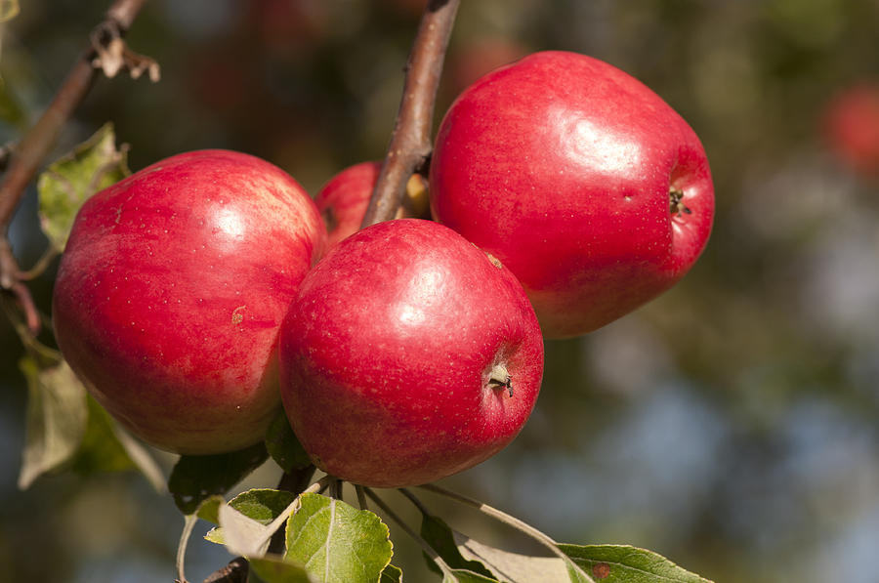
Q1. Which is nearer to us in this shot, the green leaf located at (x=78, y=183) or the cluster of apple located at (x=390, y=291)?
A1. The cluster of apple.

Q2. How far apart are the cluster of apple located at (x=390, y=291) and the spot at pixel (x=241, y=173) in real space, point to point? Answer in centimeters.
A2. ~6.0 centimetres.

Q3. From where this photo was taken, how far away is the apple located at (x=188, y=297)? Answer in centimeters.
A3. ~31.1 centimetres.

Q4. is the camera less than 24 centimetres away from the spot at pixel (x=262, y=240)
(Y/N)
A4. N.

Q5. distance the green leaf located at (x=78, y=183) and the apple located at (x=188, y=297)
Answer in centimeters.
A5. ~13.0 centimetres.

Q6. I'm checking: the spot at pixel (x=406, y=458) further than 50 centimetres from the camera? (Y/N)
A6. N.

